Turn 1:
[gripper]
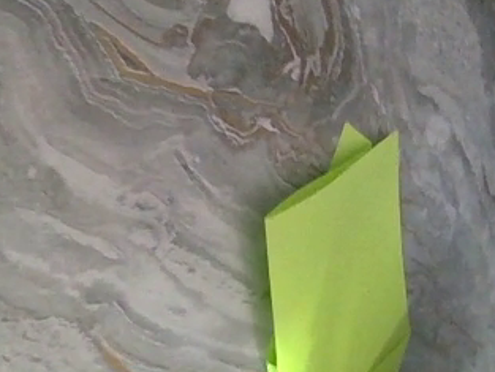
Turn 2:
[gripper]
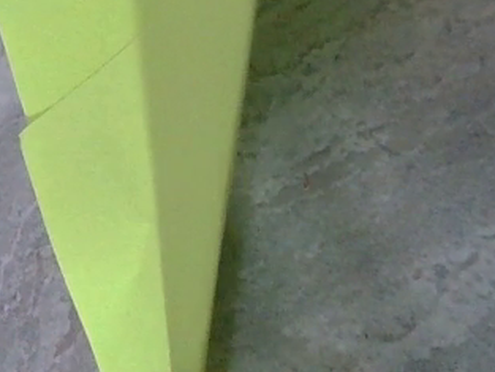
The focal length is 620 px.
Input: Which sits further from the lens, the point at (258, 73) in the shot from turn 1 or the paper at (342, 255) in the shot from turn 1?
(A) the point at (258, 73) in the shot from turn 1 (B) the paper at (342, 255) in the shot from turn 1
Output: B
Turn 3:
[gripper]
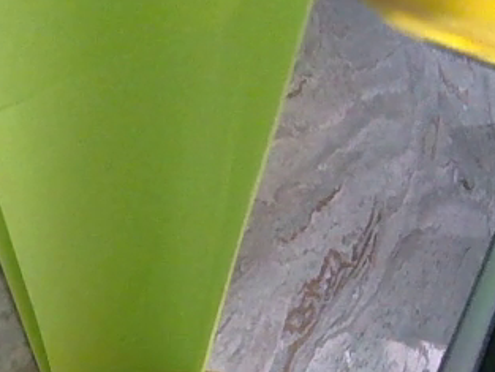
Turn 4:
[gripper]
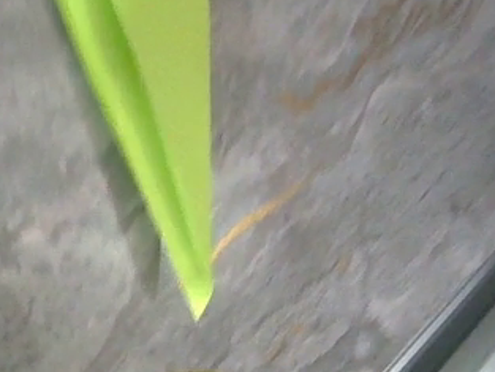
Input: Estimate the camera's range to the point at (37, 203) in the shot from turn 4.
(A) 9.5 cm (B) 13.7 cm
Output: A
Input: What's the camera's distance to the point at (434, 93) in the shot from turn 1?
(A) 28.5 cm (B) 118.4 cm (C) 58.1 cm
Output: A
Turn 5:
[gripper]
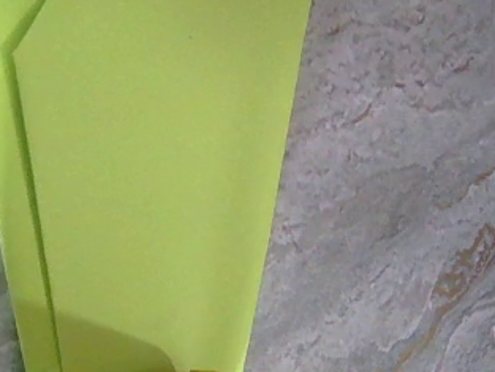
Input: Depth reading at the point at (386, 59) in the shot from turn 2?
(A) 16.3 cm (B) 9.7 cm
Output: B
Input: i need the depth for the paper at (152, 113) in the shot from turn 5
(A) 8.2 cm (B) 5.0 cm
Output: A
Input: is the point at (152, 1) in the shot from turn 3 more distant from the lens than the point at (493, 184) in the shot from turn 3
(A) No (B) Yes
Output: A
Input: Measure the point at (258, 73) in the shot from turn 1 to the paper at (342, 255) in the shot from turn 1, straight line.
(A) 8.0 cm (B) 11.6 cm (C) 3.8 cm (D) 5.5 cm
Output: A
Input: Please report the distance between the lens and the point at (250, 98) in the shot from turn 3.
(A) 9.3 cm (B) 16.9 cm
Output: A
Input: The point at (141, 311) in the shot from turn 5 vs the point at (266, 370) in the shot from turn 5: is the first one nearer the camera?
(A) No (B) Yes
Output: B
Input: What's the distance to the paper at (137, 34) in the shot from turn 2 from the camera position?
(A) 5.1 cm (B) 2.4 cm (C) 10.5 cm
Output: C
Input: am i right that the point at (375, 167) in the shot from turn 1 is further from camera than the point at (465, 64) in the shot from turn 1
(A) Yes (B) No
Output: B
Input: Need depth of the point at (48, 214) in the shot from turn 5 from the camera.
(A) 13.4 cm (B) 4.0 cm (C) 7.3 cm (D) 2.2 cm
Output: C
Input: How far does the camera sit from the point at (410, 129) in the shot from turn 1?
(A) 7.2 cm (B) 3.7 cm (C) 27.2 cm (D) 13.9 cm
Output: C
